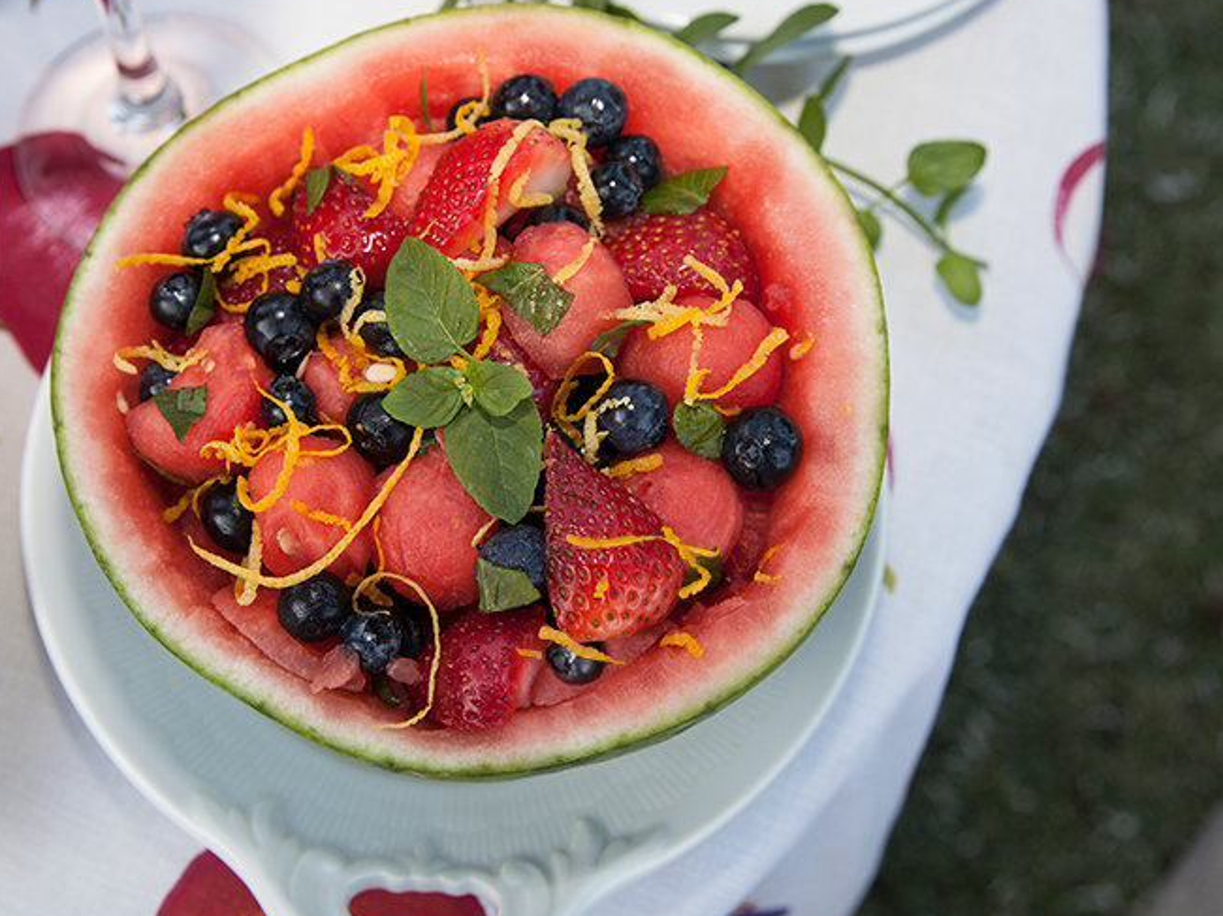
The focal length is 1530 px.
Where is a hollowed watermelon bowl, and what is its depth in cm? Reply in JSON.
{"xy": [360, 113], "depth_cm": 35.4}
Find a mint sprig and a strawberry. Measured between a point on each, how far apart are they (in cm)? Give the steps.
Mint sprig: at (461, 384), depth ≈ 31.0 cm
Strawberry: at (603, 568), depth ≈ 30.6 cm
Gap across the image ≈ 4.6 cm
Depth gap = 31.0 - 30.6 = 0.4 cm
Distance = sqrt(gap across the image^2 + depth gap^2) = sqrt(4.6^2 + 0.4^2) = 4.6 cm
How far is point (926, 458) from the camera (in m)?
0.40
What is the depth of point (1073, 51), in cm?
42.9
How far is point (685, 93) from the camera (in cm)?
35.2
